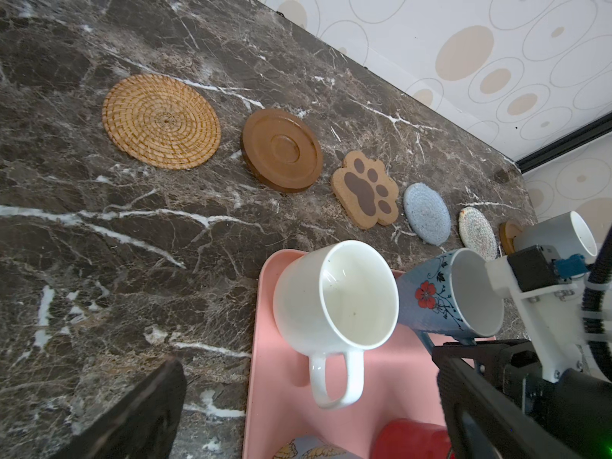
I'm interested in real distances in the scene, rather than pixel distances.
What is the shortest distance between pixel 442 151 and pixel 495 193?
17.7cm

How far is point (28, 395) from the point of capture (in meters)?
0.170

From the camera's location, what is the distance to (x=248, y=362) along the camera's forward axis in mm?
234

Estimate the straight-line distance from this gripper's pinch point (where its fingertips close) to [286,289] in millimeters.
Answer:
141

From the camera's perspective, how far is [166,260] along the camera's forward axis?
232 mm

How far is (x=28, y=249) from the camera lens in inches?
7.62

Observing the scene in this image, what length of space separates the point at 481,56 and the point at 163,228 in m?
0.652

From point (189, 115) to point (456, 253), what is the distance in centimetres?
31.2

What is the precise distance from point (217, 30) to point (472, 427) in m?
0.447

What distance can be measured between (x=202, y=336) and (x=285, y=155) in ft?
0.689

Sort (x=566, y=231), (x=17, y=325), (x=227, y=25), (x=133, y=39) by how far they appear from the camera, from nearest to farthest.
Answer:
(x=17, y=325), (x=133, y=39), (x=227, y=25), (x=566, y=231)

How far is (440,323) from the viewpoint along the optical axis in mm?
251

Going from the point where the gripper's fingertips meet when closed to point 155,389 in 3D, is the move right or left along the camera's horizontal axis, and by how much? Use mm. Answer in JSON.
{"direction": "left", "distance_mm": 47}

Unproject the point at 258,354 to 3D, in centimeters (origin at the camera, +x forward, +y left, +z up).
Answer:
(23.7, 4.3, -10.7)

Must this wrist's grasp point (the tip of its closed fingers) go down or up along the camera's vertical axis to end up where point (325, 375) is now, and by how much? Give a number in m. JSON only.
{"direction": "down", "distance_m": 0.078}

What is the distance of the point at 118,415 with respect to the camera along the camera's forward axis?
0.226 feet

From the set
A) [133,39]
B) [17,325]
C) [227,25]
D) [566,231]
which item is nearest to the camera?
[17,325]

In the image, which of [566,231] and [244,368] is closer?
[244,368]

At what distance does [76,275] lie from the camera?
0.201 m

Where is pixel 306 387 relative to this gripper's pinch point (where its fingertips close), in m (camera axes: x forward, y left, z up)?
(0.154, 0.001, -0.091)

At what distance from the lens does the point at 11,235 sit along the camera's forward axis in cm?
19.2

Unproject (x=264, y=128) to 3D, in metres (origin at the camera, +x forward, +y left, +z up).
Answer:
(0.322, 0.051, 0.117)

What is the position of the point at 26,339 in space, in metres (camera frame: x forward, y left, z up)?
(0.178, 0.188, -0.069)

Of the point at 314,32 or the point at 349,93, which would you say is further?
the point at 314,32

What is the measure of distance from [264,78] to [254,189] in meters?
0.168

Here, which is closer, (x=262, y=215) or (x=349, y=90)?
(x=262, y=215)

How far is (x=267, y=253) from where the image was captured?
0.278 meters
